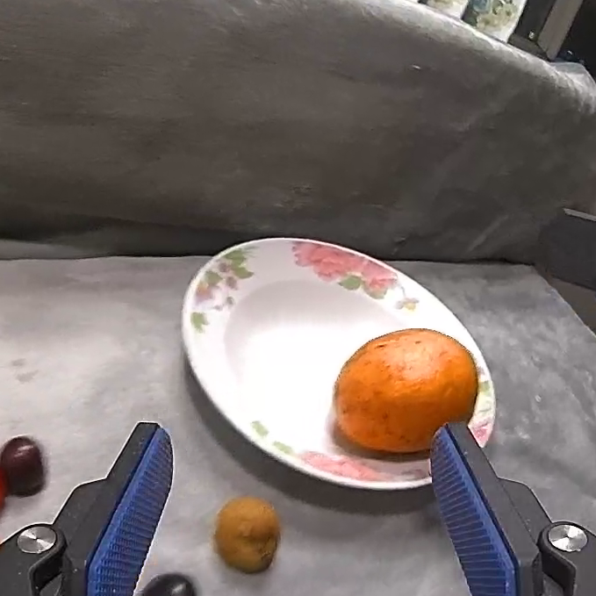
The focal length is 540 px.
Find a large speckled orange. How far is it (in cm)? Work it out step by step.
Pixel: (412, 382)
Edge pixels: (334, 391), (477, 391)
Size in pixels = 477 - 334 = 143 px
True size ≈ 6.6 cm
Distance from the camera = focal length · true size / size in pixels = 540 · 6.6 / 143 = 24.9 cm
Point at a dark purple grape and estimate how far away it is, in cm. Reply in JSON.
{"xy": [22, 461], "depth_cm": 18.5}
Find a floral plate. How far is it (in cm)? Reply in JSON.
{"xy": [276, 314], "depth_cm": 32.1}
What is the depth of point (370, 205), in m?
0.394
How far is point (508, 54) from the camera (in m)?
0.360
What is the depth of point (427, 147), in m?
0.378
